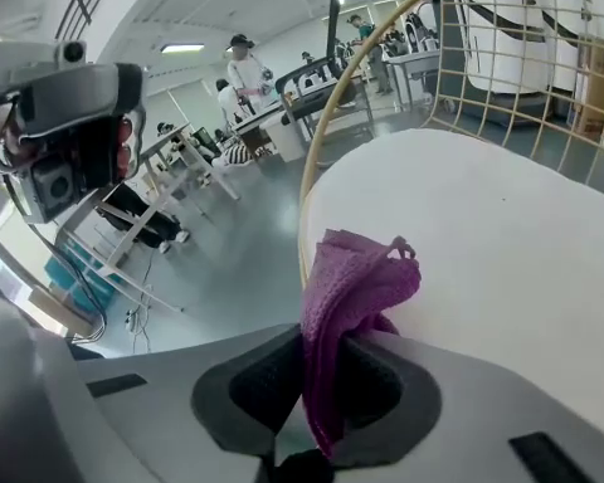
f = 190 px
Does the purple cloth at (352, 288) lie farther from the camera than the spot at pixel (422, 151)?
No
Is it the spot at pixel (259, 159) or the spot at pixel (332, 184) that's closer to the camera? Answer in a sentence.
Between the spot at pixel (259, 159) and the spot at pixel (332, 184), the one more in the foreground is the spot at pixel (332, 184).
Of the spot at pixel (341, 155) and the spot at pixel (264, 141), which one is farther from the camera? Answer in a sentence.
Of the spot at pixel (264, 141) and the spot at pixel (341, 155), the one with the larger depth is the spot at pixel (264, 141).
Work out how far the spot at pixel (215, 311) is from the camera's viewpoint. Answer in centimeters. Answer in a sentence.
The distance from the camera to the spot at pixel (215, 311) is 90 cm.
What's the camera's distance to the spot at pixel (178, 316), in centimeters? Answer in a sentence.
Looking through the camera, the spot at pixel (178, 316) is about 101 cm away.
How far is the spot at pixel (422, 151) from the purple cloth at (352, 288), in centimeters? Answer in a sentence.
Measured in 3D, the distance from the spot at pixel (422, 151) to the purple cloth at (352, 288) is 22 cm.
